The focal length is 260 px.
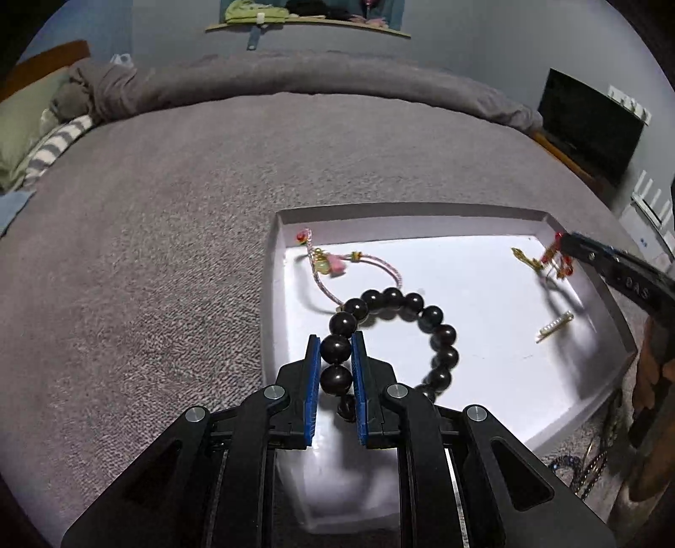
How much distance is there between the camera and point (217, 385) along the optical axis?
12.7 cm

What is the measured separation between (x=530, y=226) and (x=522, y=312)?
4.76 inches

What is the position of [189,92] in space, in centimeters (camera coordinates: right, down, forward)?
(-38.6, -48.7, 46.6)

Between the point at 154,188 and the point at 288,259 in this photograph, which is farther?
the point at 154,188

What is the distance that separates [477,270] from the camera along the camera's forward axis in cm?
19.6

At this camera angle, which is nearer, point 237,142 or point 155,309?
point 155,309

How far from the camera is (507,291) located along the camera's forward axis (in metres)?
0.184

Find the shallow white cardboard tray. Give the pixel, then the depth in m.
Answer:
(270, 269), 0.147 m

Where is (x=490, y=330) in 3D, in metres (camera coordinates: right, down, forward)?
(0.110, 0.037, 0.160)

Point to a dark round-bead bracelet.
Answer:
[397, 333]

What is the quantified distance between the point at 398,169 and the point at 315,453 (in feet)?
1.003

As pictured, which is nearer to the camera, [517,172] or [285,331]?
[285,331]

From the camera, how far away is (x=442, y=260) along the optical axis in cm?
20.0

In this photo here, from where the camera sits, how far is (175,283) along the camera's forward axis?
0.167 metres

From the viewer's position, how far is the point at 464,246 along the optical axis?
0.213 m

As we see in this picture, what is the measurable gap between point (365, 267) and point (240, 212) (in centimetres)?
12.6

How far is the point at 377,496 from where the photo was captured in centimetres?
9.2

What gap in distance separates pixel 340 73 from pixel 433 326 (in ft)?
2.226

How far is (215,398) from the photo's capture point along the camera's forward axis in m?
0.122
